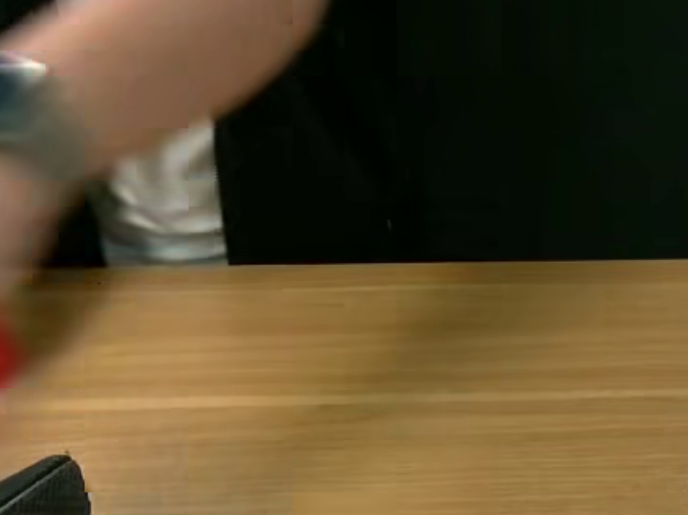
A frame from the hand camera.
What's the spatial distance between the surface at (360, 434) and the surface at (641, 356)? Reply in plain English.
It's about 227 millimetres.
Could you estimate how far the surface at (360, 434) is from the camera? Reply in plain English.
399 millimetres, roughly.
Where along the depth axis is the surface at (581, 212), counting from the camera? Reply in plain English.
Looks like 908 millimetres.
When you look at this picture and think about how far things are from the camera, which would you say is nearer, the surface at (641, 356) or the surface at (184, 161)? Reply in plain English.
The surface at (641, 356) is the nearer one.
How far is the surface at (0, 411) from me, looking through this camera? Reply in plain English.
Its depth is about 440 millimetres.
Tell me the distance between the camera and the surface at (492, 506). Reply in plain English.
Roughly 336 millimetres.
